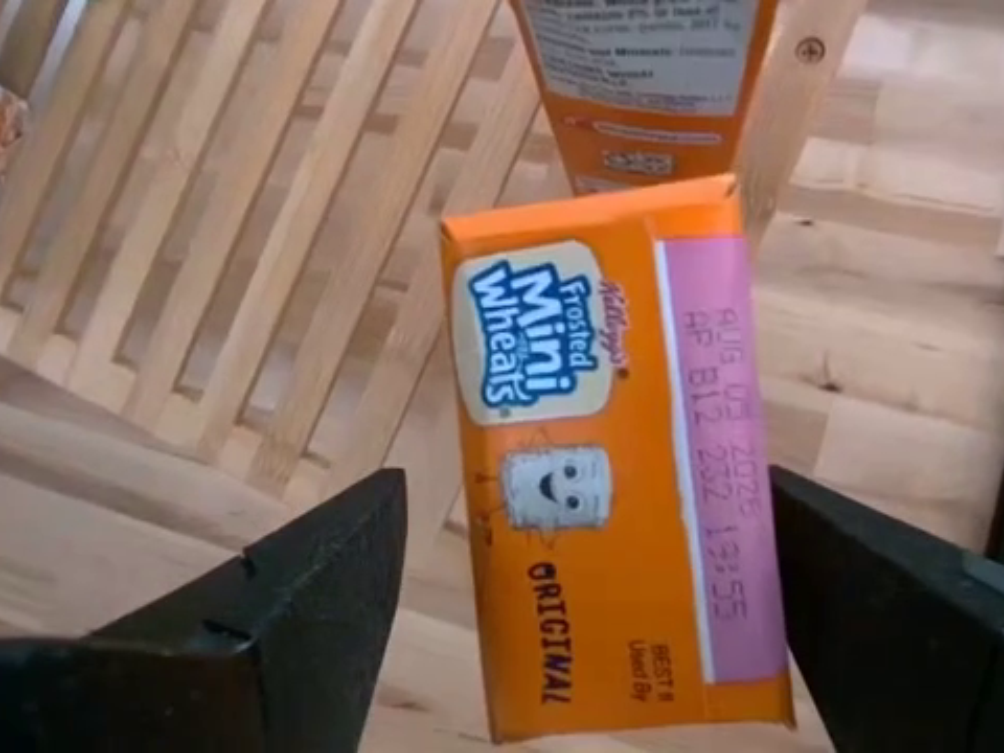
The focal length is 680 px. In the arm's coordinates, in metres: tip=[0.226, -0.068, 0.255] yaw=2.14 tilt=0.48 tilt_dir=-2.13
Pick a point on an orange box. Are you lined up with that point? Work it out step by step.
Orange box: at (613, 461)
Going straight down, the gripper lands at: (587, 492)
Error right in the picture ≈ 0.007 m
Error up in the picture ≈ 0.007 m
Picture right, in the arm's axes = (cos(yaw), sin(yaw)) = (cos(2.14), sin(2.14)) = (-0.539, 0.842)
Picture up, in the arm's axes = (-sin(yaw), cos(yaw)) = (-0.842, -0.539)
Move = error right × picture right + error up × picture up = 0.007 × (-0.539, 0.842) + 0.007 × (-0.842, -0.539) = (-0.010, 0.002) m
New position = tip + move = (0.226, -0.068) + (-0.010, 0.002) = (0.216, -0.066) m
Length of the move = √((-0.010)² + 0.002²) = 0.010 m
Lined up (within 0.02 m)? 0.010 < 0.02, so yes
